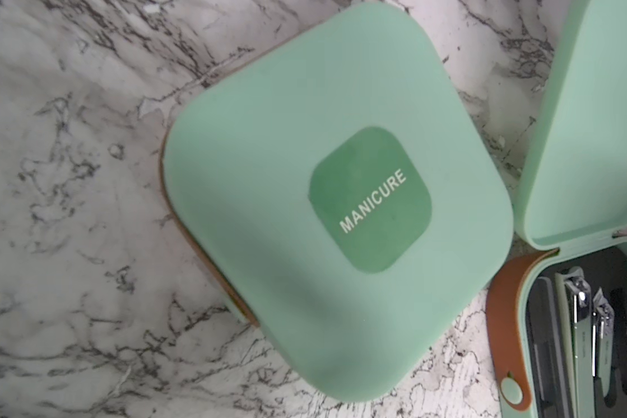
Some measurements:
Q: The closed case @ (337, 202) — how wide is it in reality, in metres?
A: Looks like 0.102 metres.
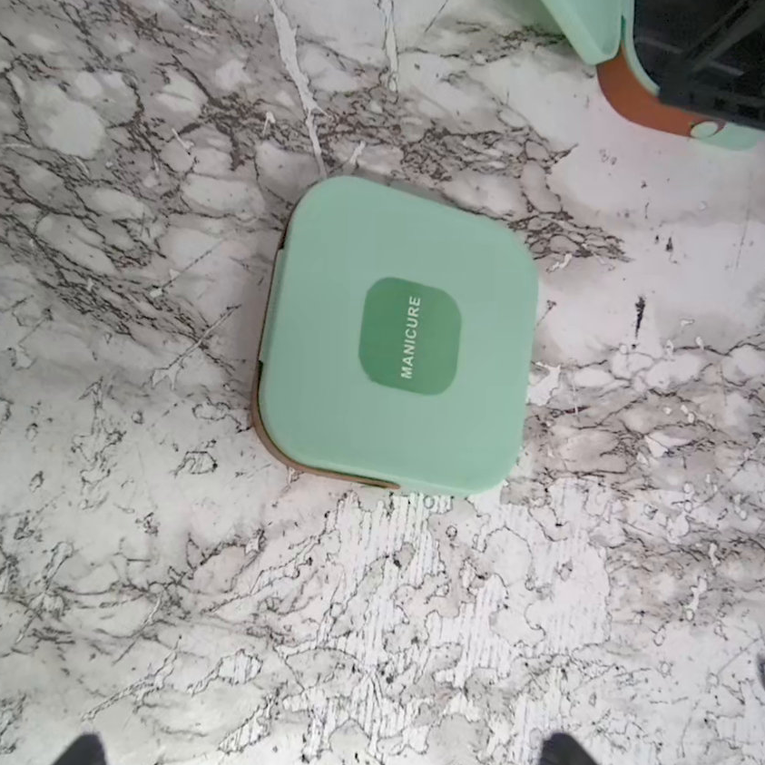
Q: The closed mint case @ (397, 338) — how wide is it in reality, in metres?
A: Looks like 0.105 metres.
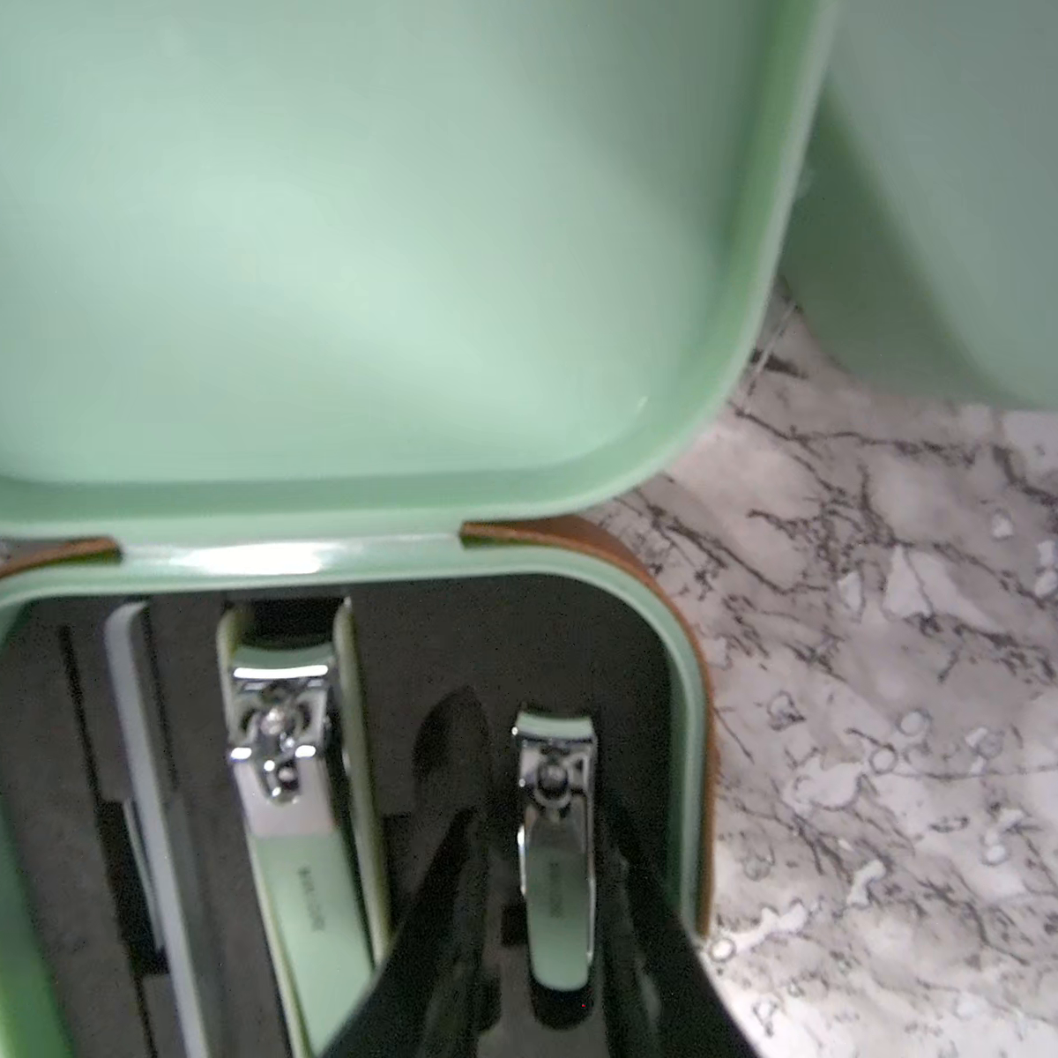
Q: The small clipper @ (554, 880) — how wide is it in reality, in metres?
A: Looks like 0.012 metres.
